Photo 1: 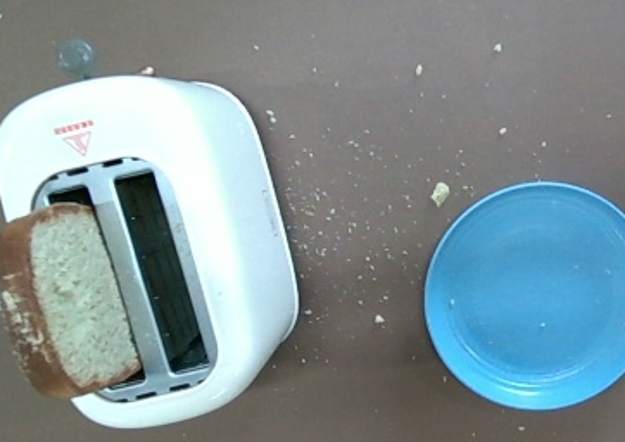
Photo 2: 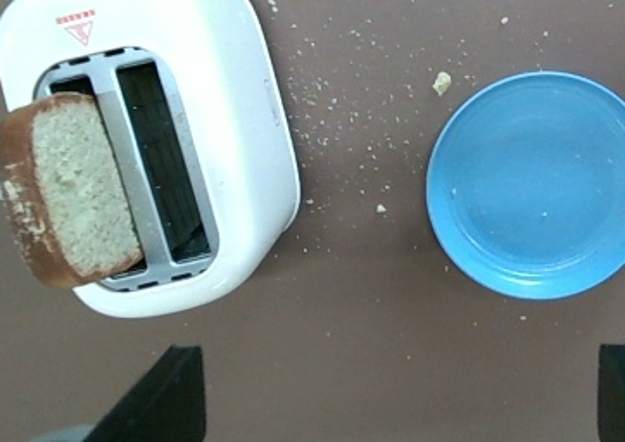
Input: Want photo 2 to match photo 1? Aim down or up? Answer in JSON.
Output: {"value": "up"}
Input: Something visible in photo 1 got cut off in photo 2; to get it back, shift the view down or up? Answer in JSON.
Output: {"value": "up"}
